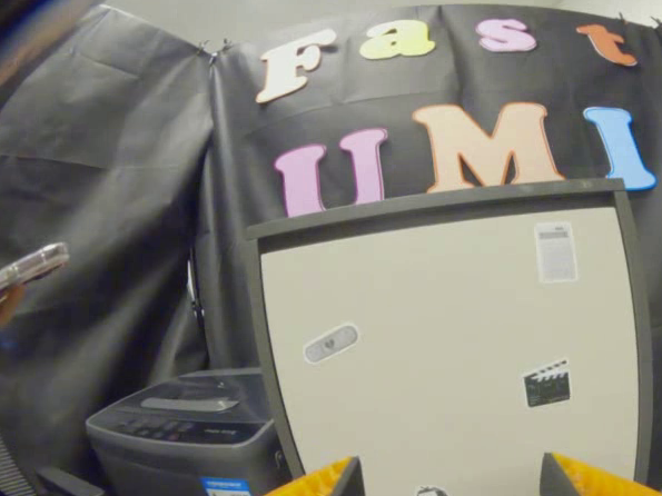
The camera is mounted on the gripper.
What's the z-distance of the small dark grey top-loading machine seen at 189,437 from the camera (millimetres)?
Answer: 380 millimeters
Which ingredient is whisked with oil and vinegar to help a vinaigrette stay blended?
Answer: Mustard
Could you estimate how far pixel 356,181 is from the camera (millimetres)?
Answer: 907 millimeters
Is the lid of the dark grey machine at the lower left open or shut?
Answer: The lid of the machine is shut.
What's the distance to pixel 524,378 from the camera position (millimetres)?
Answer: 255 millimeters
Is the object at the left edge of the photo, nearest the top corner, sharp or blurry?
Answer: The object at the top left corner is blurry.
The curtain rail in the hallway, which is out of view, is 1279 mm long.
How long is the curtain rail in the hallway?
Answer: The curtain rail in the hallway is 1279 mm long.
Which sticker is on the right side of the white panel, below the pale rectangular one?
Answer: A black clapperboard sticker
